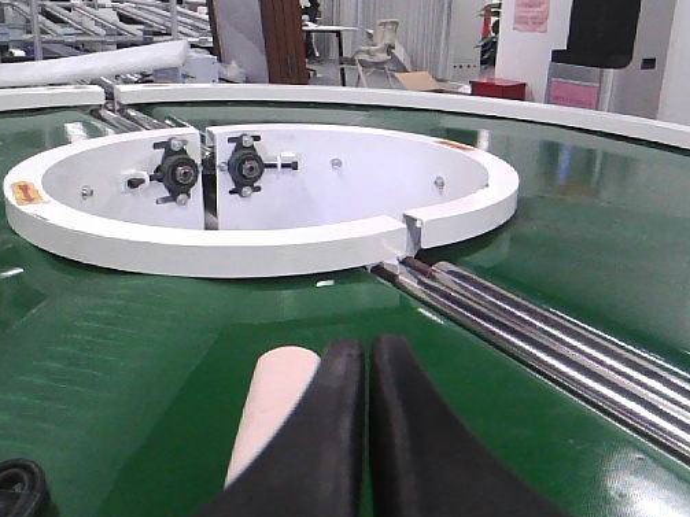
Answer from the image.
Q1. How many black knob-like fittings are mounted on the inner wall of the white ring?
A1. There are two black knob-like fittings on the inner wall of the white ring.

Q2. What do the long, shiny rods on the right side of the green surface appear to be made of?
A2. The long, shiny rods appear to be made of metal.

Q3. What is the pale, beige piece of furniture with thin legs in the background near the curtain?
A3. It appears to be a chair.

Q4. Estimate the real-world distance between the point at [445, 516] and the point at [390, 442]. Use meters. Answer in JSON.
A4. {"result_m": 0.018}

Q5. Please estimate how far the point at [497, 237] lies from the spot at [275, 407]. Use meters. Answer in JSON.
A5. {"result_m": 0.505}

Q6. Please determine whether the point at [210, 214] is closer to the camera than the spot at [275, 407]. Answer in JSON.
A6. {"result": false}

